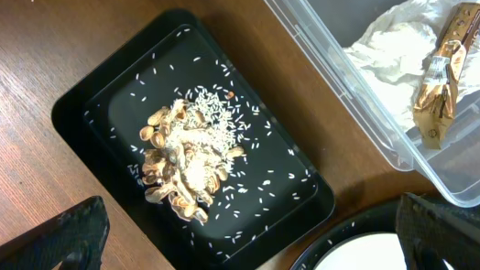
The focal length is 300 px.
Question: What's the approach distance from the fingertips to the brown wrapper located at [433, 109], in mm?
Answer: 199 mm.

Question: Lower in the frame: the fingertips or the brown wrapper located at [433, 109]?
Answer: The fingertips.

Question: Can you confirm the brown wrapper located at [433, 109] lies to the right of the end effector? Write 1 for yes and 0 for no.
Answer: 1

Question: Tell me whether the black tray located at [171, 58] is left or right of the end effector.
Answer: Left.

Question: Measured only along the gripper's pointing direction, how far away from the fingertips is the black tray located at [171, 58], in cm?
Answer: 25.1 cm.

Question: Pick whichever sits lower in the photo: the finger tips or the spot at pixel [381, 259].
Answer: The spot at pixel [381, 259].

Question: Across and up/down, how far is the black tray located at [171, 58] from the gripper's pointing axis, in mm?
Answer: Left 92 mm, down 26 mm.

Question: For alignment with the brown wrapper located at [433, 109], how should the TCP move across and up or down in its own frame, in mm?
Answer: Right 183 mm, down 64 mm.

